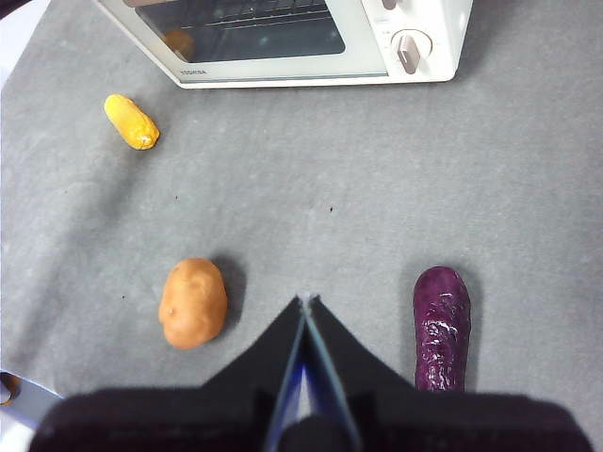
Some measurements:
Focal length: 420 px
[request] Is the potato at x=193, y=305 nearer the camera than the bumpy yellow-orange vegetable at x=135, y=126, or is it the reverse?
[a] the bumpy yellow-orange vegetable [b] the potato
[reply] b
